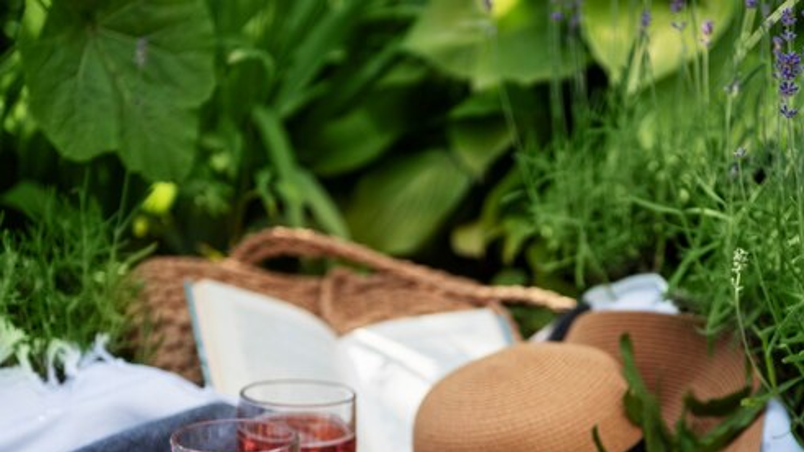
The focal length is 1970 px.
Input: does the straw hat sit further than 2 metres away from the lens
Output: no
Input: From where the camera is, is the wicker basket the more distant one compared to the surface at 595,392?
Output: yes
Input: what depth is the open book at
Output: around 1.75 metres
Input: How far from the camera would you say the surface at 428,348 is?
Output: around 1.78 metres
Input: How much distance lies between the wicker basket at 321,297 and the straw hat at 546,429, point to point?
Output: around 0.47 metres
